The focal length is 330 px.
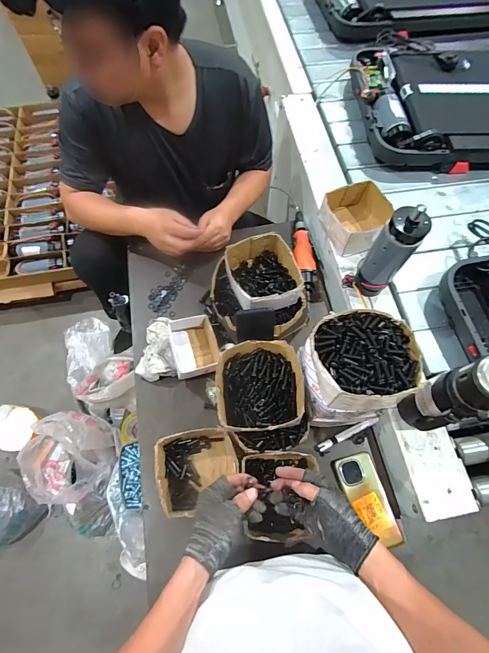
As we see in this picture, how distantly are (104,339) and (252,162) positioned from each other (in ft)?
2.891

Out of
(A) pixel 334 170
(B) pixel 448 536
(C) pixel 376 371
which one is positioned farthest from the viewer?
(B) pixel 448 536

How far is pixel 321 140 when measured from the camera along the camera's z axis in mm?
952

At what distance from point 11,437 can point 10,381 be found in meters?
0.247

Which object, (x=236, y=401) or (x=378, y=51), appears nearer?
(x=236, y=401)

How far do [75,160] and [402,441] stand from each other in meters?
0.972

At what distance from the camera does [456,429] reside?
0.646 meters

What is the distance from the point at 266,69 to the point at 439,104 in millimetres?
778

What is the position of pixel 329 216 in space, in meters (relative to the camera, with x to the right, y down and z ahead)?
(0.199, -0.258, 0.766)

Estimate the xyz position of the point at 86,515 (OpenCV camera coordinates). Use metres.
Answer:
(-0.538, 0.640, 1.106)

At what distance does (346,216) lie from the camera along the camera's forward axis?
2.745 feet

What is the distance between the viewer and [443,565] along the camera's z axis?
1.187 metres

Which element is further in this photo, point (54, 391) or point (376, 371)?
point (54, 391)

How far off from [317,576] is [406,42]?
141.0 centimetres

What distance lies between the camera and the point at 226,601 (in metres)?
0.387

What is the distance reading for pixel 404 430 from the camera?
0.628m

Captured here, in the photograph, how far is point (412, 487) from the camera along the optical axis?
23.67 inches

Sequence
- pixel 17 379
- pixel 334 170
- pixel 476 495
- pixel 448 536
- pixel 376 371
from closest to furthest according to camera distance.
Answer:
pixel 376 371 < pixel 476 495 < pixel 334 170 < pixel 448 536 < pixel 17 379

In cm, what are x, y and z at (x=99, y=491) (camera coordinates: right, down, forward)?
(-49.6, 56.5, 111.6)

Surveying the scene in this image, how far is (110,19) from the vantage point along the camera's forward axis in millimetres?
549

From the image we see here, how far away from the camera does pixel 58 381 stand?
1461mm

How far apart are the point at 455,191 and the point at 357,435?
2.288 ft

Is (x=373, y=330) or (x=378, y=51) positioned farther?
(x=378, y=51)
